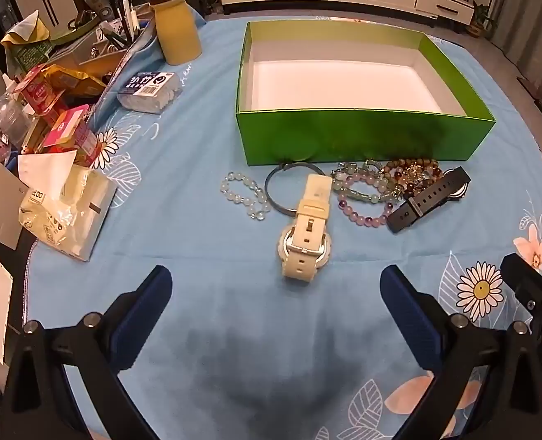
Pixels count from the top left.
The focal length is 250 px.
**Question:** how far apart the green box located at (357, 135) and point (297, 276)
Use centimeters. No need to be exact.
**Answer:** 14

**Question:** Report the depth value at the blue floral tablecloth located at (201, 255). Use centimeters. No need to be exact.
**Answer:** 22

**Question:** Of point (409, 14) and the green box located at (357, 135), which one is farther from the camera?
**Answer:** point (409, 14)

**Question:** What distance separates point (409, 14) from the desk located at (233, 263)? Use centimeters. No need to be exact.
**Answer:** 219

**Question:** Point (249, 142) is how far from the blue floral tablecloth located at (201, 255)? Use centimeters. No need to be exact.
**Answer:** 11

